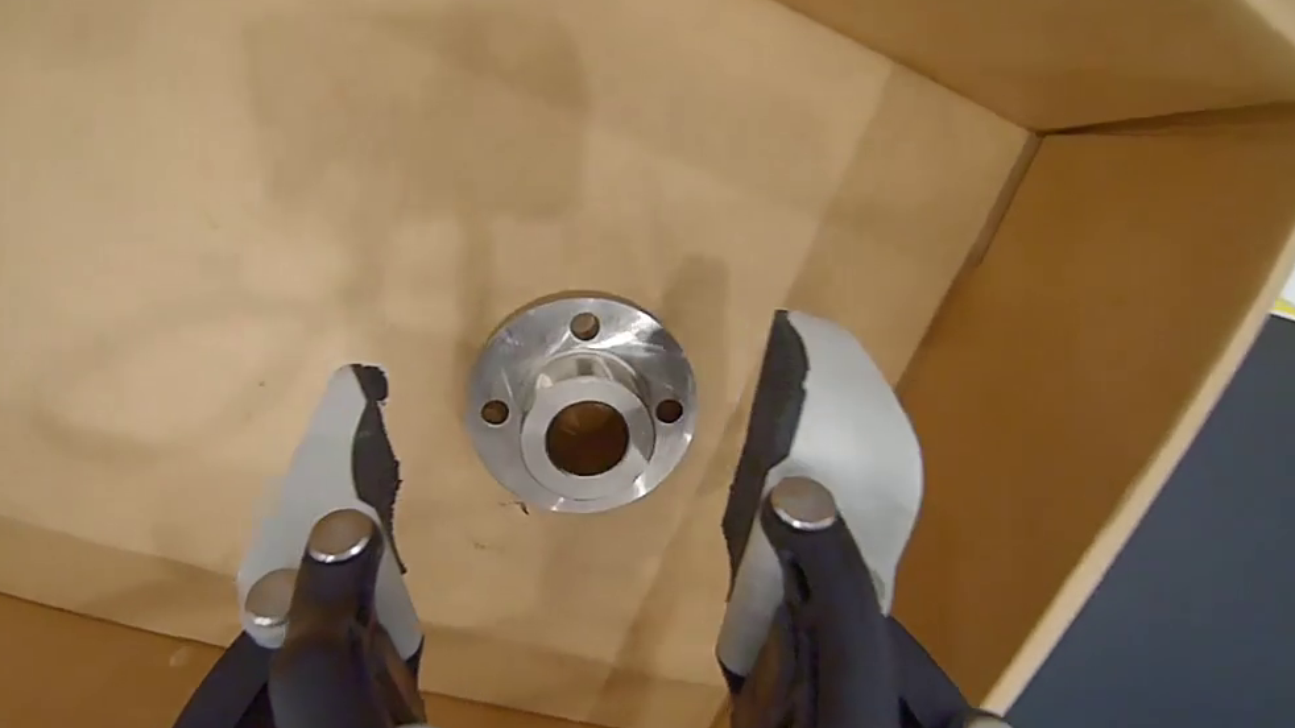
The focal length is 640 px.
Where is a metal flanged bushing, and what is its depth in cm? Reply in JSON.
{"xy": [580, 393], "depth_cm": 14.0}
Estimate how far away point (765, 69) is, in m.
0.137
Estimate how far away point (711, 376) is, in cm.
16.0
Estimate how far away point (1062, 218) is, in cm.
13.3
